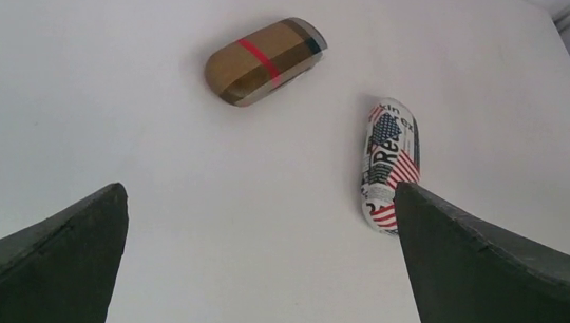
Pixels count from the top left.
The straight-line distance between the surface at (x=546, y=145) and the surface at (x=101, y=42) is 63.0 cm.
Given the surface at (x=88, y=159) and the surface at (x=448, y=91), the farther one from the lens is the surface at (x=448, y=91).
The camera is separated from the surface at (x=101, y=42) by 40.3 cm.
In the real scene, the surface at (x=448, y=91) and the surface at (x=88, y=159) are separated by 47.8 cm, point to point.
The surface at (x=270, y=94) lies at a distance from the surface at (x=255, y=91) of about 3.4 cm.
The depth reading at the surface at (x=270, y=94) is 45.4 cm.
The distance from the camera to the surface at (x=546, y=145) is 68.8 cm.
